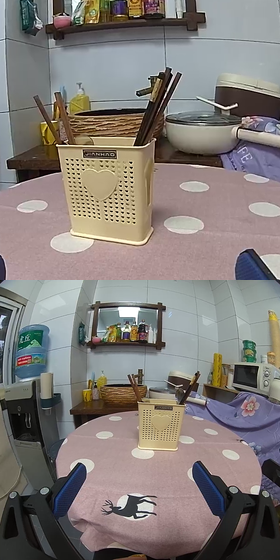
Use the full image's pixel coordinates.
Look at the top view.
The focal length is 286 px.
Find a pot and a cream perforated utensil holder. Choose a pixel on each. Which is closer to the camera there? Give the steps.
Pot: pixel (201, 136), depth ~ 91.7 cm
Cream perforated utensil holder: pixel (107, 192), depth ~ 42.8 cm
Depths: 42.8 < 91.7
Answer: cream perforated utensil holder
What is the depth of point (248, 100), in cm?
104.0
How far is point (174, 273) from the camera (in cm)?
35.8
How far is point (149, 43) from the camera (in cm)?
129.0
